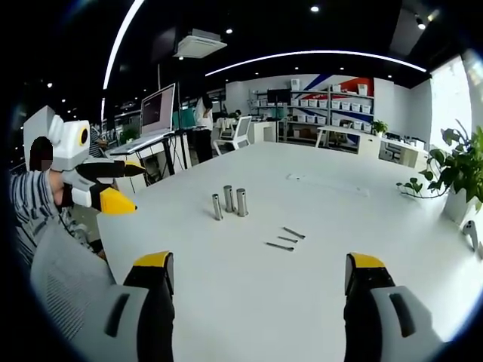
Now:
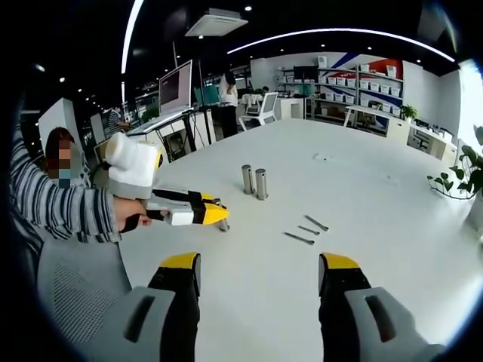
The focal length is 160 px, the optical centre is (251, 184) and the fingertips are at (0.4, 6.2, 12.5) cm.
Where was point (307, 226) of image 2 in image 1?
[286, 235]
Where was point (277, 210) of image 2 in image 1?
[257, 225]
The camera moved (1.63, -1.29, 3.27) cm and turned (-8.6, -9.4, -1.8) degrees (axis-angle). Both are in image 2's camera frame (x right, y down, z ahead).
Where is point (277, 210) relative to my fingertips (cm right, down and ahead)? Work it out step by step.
Match in image 1: (257, 225)
Lens distortion: small
With the camera's turn undone = (257, 225) rotated by (8.6, 9.4, 1.8) degrees = (282, 201)
Disparity in y = 201 - 210 = -9 px, too small to triangulate
Depth ≈ 30.5 cm
Right of the camera ≈ 5.1 cm
Down from the camera ≈ 5.1 cm
Offset = (right, down, depth) - fingertips = (5.1, 5.1, 30.5) - (0.4, 6.2, 12.5) = (4.7, -1.1, 18.0) cm
Between the fingers? no
